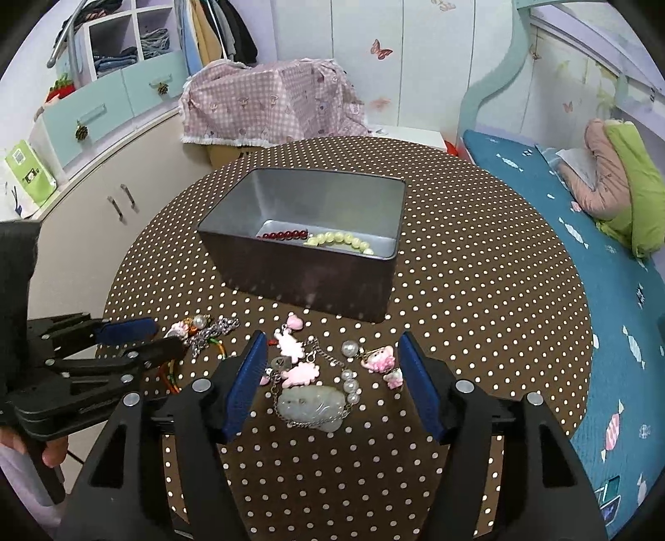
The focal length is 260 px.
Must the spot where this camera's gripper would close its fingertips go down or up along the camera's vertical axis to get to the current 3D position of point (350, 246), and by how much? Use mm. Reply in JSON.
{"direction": "up", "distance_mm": 60}

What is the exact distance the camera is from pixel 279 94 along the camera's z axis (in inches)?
28.73

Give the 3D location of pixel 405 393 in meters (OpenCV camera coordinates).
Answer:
(0.048, 0.080, 0.150)

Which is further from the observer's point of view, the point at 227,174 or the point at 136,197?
the point at 136,197

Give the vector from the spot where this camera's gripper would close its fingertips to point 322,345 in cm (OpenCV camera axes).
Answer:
(-0.8, 1.6, 4.9)

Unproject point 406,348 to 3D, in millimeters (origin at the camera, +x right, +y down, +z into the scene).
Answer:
(32, 33, 103)

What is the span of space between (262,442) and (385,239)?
0.654 ft

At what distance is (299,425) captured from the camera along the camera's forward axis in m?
0.14

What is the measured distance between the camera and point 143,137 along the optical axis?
2.184 feet

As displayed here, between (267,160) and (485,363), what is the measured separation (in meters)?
0.41

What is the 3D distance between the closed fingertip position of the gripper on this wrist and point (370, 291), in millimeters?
45

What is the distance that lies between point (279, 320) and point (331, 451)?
105 millimetres

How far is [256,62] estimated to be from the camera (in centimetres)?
108.9

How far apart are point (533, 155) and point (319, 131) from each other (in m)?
1.24

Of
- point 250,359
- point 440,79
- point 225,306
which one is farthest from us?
point 440,79

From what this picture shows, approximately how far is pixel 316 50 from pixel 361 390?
1.65 m

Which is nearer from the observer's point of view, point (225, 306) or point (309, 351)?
point (309, 351)

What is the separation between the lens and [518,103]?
961 mm

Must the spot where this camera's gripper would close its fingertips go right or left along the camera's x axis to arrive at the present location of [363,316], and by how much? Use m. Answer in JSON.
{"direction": "right", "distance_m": 0.022}

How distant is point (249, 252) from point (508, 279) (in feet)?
0.75

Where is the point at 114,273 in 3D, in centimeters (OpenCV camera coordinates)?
(-77.6, 0.7, 67.2)

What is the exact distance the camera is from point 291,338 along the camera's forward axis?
0.17 m

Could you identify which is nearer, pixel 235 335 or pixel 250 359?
pixel 250 359

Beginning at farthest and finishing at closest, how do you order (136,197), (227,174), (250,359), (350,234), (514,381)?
(136,197) > (227,174) > (350,234) > (514,381) > (250,359)

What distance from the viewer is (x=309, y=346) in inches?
7.04

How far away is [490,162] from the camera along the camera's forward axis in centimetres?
95.4

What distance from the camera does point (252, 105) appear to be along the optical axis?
0.79 metres
